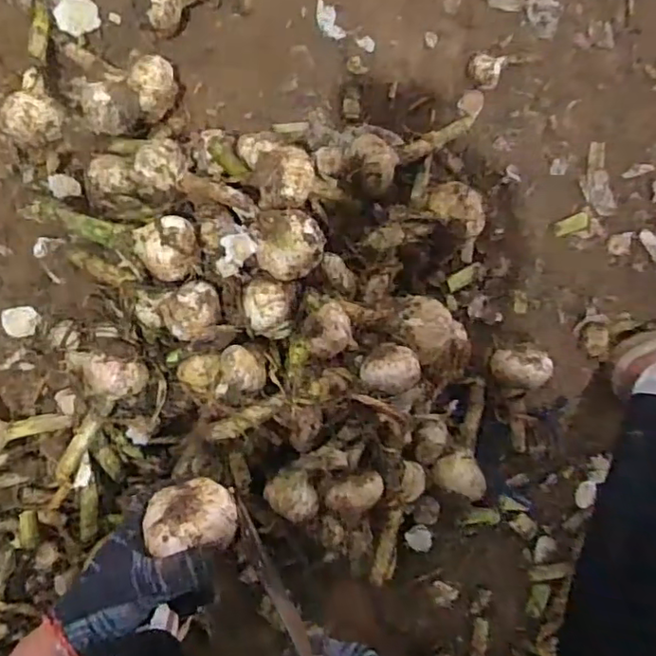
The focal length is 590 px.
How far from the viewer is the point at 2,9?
54.7cm

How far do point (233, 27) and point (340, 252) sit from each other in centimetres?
25.9

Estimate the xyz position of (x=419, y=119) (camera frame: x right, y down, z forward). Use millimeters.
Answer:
(98, -227, 652)

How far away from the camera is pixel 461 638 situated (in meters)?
0.669

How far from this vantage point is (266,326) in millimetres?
546

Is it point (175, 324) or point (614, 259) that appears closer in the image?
point (175, 324)

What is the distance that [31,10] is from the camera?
0.557 meters

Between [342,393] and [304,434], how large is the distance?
50mm

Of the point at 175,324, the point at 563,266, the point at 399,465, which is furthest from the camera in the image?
the point at 563,266

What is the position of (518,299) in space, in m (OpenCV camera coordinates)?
(0.209, -0.033, 0.683)

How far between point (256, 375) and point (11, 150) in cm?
31.6

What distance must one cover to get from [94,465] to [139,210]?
248 millimetres

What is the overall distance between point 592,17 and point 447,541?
602 mm

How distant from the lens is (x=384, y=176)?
0.592m

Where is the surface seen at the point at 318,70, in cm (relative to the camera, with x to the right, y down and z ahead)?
(-1.1, -27.4, 62.6)

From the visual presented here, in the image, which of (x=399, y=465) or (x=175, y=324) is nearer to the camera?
(x=175, y=324)

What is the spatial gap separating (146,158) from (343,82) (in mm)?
240

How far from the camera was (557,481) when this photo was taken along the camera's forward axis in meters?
0.688

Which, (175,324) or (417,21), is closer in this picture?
(175,324)

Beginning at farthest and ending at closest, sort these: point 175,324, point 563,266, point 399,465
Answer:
point 563,266 > point 399,465 > point 175,324

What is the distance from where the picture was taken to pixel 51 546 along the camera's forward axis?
1.836 ft

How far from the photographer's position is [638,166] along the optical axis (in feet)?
2.347

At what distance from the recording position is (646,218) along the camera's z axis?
710mm
